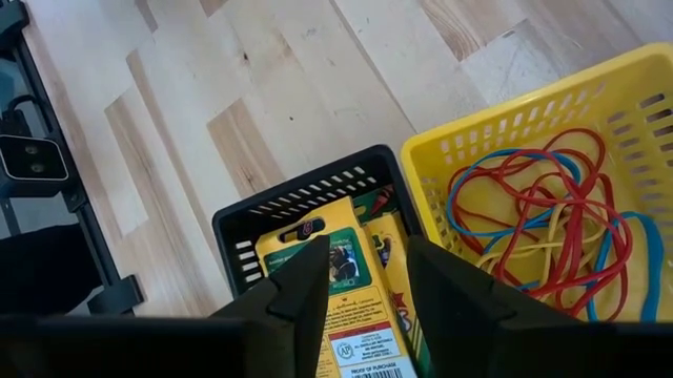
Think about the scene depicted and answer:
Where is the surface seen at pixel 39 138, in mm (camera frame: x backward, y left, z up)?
(-314, 276, 48)

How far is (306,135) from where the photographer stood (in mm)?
239

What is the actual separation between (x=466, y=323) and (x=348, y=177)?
12.9cm

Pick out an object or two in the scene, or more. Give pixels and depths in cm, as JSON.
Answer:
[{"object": "yellow basket", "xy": [494, 125], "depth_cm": 16.0}, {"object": "black basket", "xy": [276, 208], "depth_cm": 20.4}]

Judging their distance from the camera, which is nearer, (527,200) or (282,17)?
(527,200)

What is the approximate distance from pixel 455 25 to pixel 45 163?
13.40 inches

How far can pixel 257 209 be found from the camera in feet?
0.65

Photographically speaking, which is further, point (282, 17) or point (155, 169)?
point (155, 169)

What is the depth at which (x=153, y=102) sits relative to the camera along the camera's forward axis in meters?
0.28

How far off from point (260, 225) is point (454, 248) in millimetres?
116

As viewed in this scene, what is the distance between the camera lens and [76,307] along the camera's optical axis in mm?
293

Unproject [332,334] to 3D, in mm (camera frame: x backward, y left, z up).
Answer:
(-190, 2, -81)

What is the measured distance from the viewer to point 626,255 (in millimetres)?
164

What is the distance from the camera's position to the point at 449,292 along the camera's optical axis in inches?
2.89

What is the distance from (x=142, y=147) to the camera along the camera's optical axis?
0.29 metres

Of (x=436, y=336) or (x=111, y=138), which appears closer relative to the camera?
(x=436, y=336)

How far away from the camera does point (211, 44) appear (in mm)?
267
